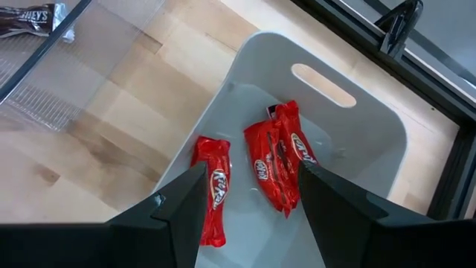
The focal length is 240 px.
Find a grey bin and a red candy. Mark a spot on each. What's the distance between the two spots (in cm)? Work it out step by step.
Grey bin: at (355, 135), depth ≈ 20.4 cm
Red candy: at (212, 149), depth ≈ 20.2 cm
Difference across the image ≈ 12.2 cm
Depth difference = 20.4 - 20.2 = 0.2 cm
Total distance = sqrt(difference across the image^2 + depth difference^2) = sqrt(12.2^2 + 0.2^2) = 12.2 cm
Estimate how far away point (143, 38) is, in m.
0.23
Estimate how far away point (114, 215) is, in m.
0.20
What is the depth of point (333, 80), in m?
0.18
